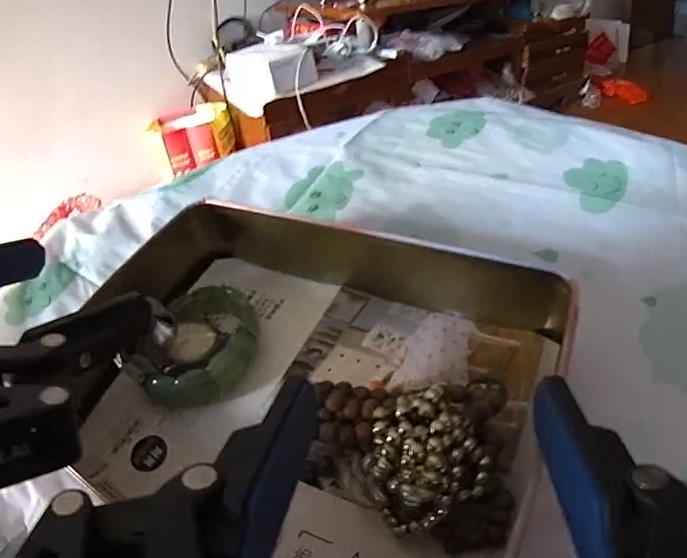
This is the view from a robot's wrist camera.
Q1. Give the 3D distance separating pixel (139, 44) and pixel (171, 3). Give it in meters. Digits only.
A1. 0.148

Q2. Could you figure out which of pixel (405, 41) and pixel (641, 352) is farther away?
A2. pixel (405, 41)

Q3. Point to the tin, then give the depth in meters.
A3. (373, 244), 0.206 metres

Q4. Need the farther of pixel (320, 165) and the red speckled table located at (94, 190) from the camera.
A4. Red speckled table not found

